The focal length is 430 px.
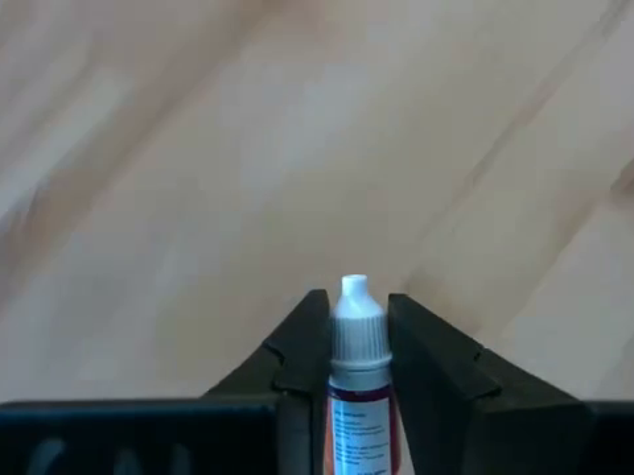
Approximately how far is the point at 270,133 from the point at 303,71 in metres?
0.020

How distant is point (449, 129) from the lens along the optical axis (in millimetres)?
133

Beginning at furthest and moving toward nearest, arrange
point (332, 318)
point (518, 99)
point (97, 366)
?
point (518, 99)
point (97, 366)
point (332, 318)

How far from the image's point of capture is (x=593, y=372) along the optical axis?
0.481 feet

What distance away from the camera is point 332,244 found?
0.126m

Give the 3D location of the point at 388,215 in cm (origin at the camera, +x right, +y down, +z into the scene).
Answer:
(2.2, -0.7, 13.0)

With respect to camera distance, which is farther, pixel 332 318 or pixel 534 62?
pixel 534 62

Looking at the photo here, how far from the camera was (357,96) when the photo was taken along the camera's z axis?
12.7 centimetres

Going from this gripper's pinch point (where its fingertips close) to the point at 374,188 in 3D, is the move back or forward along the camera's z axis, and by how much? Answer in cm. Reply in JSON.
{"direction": "forward", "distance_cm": 1.9}

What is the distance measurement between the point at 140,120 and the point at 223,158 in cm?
2.4

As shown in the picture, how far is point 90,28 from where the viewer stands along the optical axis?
11.2 cm

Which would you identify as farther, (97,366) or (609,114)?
(609,114)

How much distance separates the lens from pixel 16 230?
11.0 cm

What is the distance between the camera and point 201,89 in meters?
0.118

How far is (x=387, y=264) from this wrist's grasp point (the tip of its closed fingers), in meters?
0.025

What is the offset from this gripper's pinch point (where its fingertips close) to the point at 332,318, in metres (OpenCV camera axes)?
(-0.010, -0.003, -0.017)

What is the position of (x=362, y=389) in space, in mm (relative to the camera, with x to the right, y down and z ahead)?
(10, 34, 95)

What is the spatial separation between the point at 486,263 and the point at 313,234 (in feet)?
0.189

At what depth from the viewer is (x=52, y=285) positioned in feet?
0.366

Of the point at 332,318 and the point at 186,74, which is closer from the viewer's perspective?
the point at 332,318

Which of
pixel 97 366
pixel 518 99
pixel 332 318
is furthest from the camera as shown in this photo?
pixel 518 99

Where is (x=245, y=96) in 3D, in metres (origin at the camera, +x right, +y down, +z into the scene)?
(-0.020, -0.039, 0.120)

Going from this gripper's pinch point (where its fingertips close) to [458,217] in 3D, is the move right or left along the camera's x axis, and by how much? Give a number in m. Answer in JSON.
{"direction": "right", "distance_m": 0.032}

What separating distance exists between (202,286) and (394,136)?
0.071 meters

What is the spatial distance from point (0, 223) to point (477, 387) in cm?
11.6

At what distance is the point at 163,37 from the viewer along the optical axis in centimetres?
11.5
